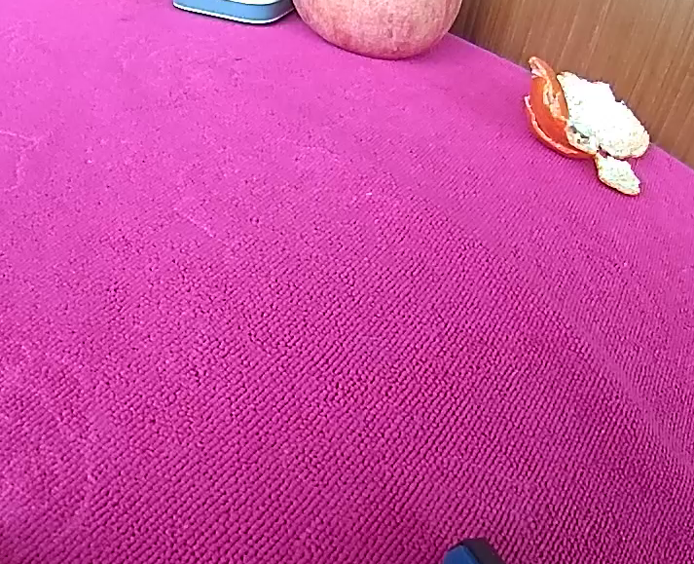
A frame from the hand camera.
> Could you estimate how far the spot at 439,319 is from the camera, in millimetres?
160 millimetres.
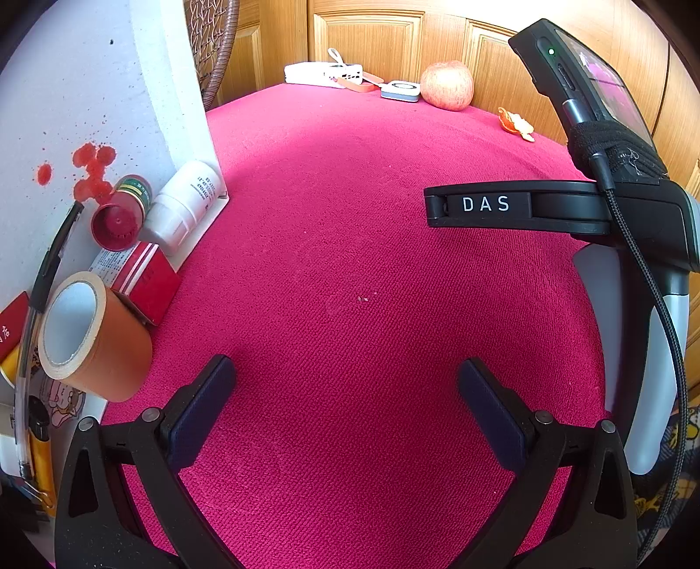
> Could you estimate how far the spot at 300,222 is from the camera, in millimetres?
168 millimetres.
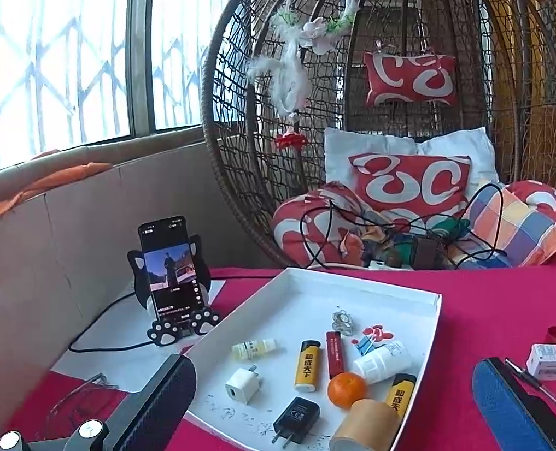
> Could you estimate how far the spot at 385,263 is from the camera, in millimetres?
617 millimetres.
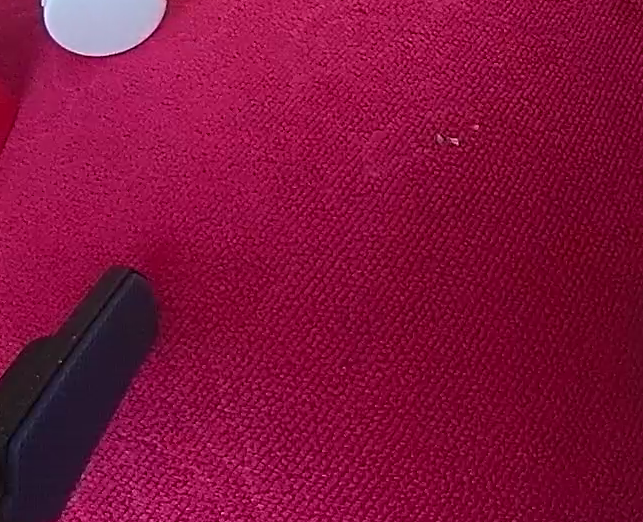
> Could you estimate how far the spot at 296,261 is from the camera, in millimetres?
124 millimetres.
